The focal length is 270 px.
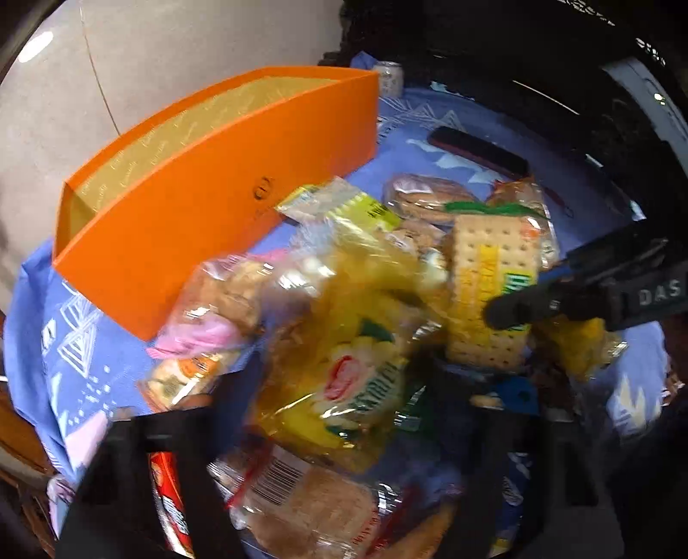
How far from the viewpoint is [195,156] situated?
5.37 inches

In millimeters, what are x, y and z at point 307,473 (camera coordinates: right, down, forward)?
(-17, 100, 112)

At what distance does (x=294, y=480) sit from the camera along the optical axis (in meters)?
0.11

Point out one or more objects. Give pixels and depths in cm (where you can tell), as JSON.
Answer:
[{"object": "yellow transparent snack bag", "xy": [344, 366]}, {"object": "open orange box", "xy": [224, 193], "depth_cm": 17.3}]

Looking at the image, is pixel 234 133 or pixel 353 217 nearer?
pixel 234 133

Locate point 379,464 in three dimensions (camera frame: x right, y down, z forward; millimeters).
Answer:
(24, 110, 132)

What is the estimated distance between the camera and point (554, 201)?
0.873 ft

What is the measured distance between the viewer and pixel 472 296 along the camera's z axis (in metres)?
0.13

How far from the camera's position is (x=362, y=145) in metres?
0.28

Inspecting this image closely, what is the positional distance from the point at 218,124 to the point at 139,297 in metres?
0.29

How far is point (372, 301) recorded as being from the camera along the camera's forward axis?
0.10 m

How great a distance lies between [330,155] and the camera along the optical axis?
0.24 metres

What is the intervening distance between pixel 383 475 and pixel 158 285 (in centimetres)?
20.3

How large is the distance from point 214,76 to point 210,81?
0.01m

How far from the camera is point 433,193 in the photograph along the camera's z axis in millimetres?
205

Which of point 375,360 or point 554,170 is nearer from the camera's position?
point 375,360

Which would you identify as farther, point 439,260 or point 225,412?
point 439,260

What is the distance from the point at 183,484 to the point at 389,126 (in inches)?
16.88
